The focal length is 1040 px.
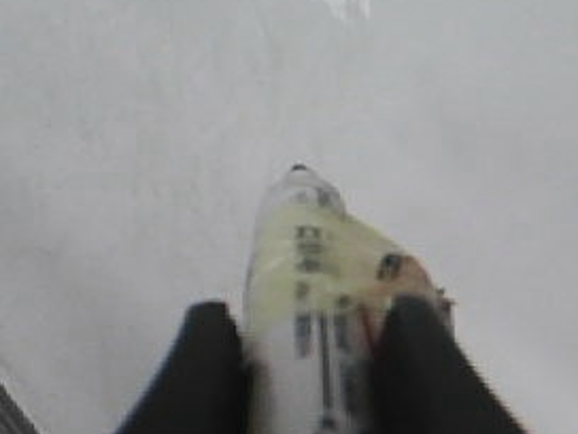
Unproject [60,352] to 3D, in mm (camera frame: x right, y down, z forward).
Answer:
(-63, 37, 298)

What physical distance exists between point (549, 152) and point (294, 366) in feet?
0.437

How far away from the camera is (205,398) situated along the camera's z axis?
3.63 inches

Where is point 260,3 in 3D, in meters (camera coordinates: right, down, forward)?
(-0.007, -0.055, 0.263)

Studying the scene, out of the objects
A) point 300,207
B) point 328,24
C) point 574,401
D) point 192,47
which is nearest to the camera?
point 300,207

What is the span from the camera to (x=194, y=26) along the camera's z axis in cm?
27.3

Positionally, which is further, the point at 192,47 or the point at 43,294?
the point at 43,294

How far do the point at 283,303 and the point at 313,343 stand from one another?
0.45 inches

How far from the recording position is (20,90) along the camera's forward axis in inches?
12.06

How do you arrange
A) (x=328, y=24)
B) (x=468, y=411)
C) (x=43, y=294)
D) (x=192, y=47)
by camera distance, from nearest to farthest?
1. (x=468, y=411)
2. (x=328, y=24)
3. (x=192, y=47)
4. (x=43, y=294)

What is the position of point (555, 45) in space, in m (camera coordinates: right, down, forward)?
(0.058, -0.037, 0.222)

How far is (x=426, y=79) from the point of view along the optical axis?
0.239 meters

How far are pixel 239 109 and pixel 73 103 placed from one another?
0.057m

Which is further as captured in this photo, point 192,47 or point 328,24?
point 192,47

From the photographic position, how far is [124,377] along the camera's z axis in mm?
286

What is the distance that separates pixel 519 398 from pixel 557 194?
45 mm

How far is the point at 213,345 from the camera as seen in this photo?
10.1cm

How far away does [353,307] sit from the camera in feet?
0.396

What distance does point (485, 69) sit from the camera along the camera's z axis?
0.231m

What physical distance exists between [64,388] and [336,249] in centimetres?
17.6

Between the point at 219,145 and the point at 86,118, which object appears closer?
the point at 219,145

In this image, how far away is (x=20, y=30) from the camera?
30.6 cm

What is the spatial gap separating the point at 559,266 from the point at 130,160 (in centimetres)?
12.1
